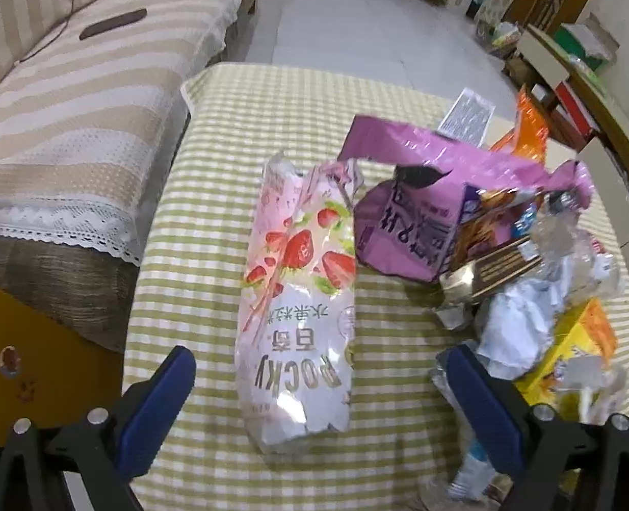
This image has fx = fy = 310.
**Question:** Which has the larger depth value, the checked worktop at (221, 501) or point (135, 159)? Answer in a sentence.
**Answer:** I'd go with point (135, 159).

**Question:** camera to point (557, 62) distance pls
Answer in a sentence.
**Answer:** The camera is 99.1 cm from point (557, 62).

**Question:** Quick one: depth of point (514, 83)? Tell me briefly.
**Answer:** Maybe 143.3 cm.

